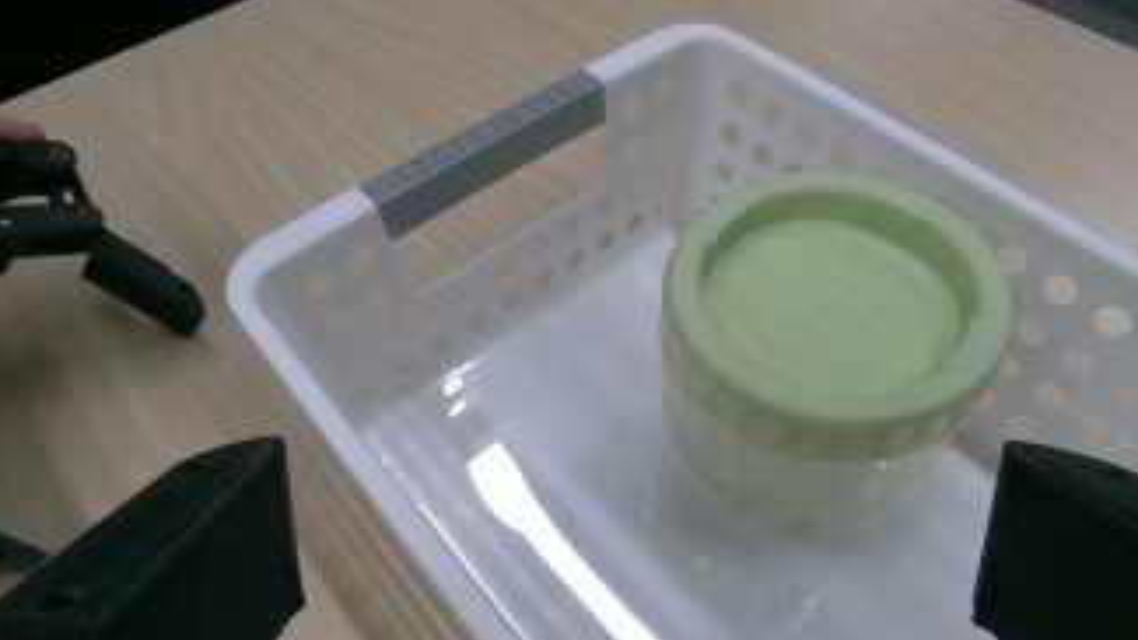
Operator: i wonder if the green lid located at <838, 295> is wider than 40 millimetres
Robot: Yes
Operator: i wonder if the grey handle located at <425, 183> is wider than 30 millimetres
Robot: No
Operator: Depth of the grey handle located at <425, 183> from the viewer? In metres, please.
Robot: 0.209 metres
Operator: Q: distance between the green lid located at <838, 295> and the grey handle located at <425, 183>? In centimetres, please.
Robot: 11.3 centimetres
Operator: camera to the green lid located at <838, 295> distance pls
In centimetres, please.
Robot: 18.9 centimetres
